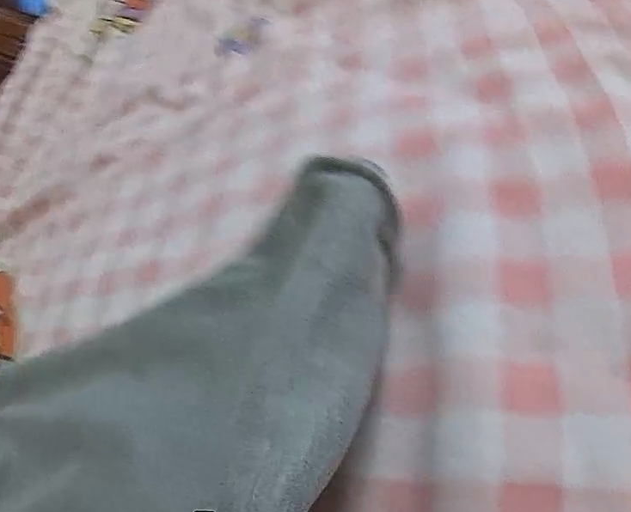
Q1. Tell me the distance between the camera and the spot at <310, 113>. Roughly is fine.
A1. 27 centimetres.

Q2. What distance is the spot at <124, 308> from the camera at? Roughly is fine.
A2. 26 centimetres.

Q3. What's the distance to the spot at <331, 261> from the camera position? Roughly is fine.
A3. 16 centimetres.

Q4. What depth does the camera see the spot at <177, 56> at? Roughly is fine.
A4. 45 centimetres.

Q5. dist the spot at <263, 401> to the spot at <124, 308>? Roughly is fine.
A5. 16 centimetres.

Q6. How far into the scene is the spot at <263, 401>, counting from the camera? Roughly is fine.
A6. 13 centimetres.

Q7. How far is the spot at <376, 288> from where the picture was taken? Roughly is fine.
A7. 16 centimetres.

Q8. The spot at <376, 288> from the spot at <596, 240>, distance? Roughly is fine.
A8. 7 centimetres.

